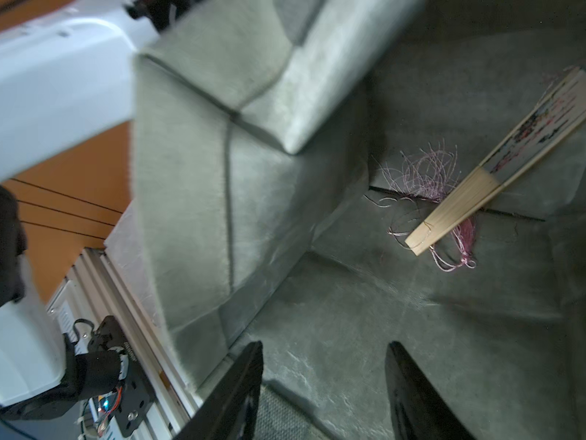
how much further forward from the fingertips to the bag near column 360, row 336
83 mm
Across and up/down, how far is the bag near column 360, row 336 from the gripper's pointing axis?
Right: 29 mm and down: 90 mm
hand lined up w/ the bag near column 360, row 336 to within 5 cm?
Nope
